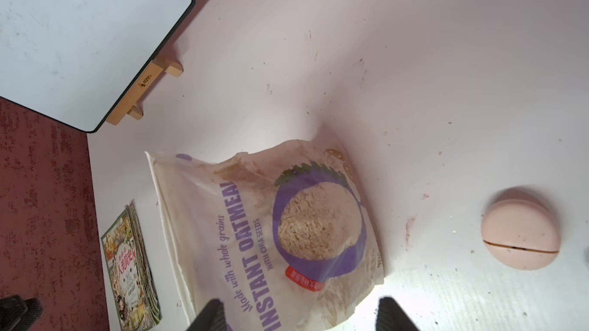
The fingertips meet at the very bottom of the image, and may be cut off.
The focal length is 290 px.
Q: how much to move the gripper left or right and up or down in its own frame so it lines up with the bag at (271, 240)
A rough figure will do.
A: Left 2 cm, down 6 cm.
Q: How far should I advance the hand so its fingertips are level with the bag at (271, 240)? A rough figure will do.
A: 9 cm.
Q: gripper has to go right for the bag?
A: No.
